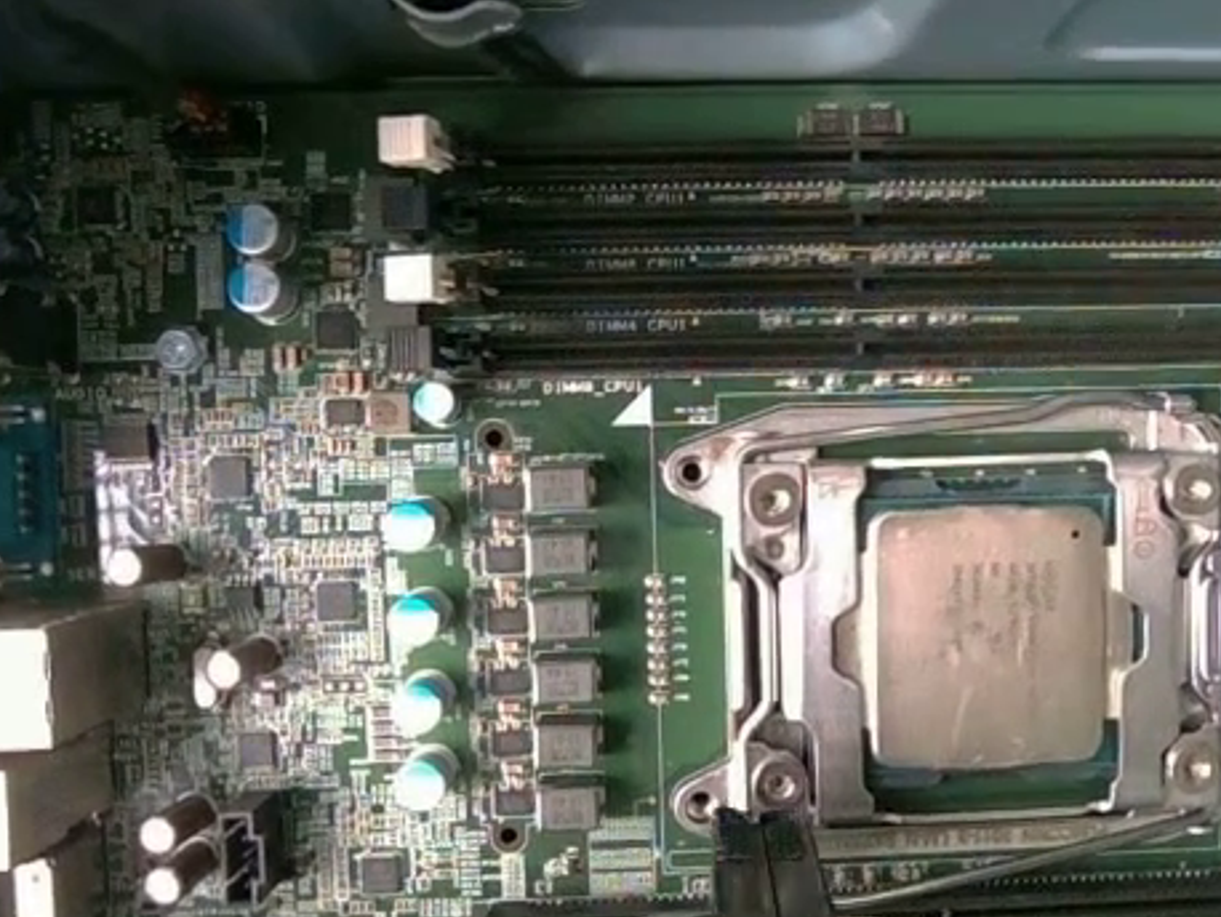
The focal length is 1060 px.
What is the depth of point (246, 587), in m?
0.175
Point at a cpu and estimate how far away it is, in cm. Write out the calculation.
Location: (1003, 635)
Edges: (981, 507), (981, 769)
Apparent span = 769 - 507 = 262 px
Actual span ≈ 4.3 cm
Distance = focal length · actual span / apparent span = 1060 · 4.3 / 262 = 17.4 cm
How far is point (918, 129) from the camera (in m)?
0.175
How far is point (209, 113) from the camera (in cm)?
15.8
